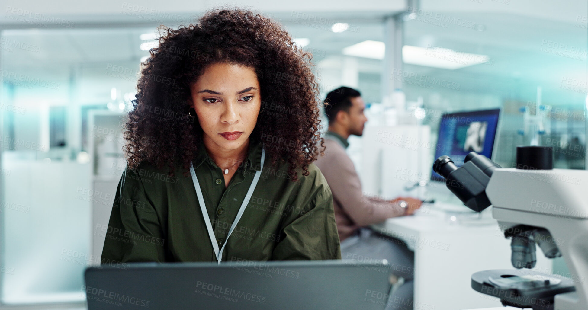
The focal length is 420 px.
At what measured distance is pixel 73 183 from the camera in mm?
3137

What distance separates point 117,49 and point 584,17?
3.05 m

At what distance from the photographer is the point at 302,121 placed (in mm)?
1319

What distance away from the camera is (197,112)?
44.2 inches

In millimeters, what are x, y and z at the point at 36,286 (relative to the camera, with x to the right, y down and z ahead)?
(-1962, 1004, 3193)

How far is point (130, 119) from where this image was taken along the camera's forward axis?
133 cm

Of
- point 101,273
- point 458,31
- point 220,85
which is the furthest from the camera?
point 458,31

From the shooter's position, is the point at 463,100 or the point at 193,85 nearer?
the point at 193,85

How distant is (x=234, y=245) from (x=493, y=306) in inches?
60.4

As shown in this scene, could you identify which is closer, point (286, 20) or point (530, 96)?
point (530, 96)

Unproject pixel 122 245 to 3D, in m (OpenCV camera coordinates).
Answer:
(-0.46, 0.24, 1.12)

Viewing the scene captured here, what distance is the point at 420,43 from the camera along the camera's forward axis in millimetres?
3164

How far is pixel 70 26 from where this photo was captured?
298cm

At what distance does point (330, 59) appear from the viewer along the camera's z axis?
135 inches

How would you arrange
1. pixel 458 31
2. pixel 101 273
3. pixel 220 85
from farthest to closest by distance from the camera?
pixel 458 31 → pixel 220 85 → pixel 101 273

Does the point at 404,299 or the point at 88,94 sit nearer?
the point at 404,299

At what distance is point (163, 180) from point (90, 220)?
189cm

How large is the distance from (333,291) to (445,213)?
78.6 inches

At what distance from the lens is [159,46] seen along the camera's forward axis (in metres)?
1.24

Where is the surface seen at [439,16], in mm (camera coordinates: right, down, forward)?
(979, -932, 2830)

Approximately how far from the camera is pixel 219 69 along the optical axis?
43.0 inches

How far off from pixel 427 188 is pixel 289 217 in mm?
1753

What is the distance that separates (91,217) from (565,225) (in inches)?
104
